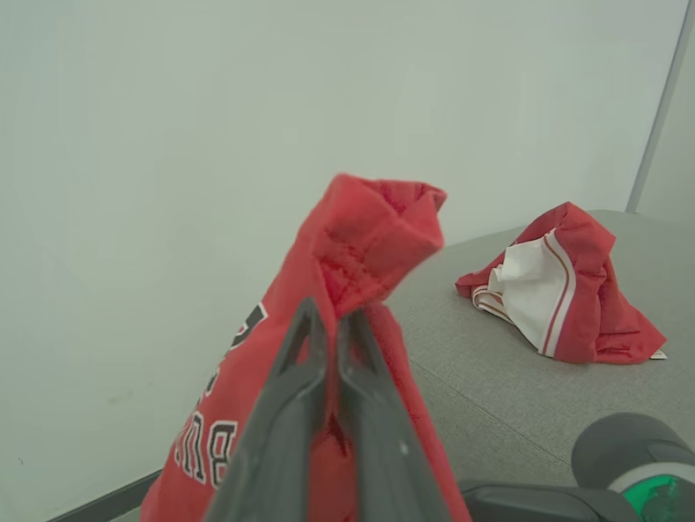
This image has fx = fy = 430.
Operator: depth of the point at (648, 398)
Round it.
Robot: It's about 45 centimeters away.
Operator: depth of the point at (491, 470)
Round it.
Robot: It's about 42 centimeters away.
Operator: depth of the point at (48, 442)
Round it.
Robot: It's about 52 centimeters away.
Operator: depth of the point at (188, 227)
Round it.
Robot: It's about 56 centimeters away.
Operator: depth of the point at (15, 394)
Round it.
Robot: It's about 47 centimeters away.
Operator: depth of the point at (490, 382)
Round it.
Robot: It's about 47 centimeters away.
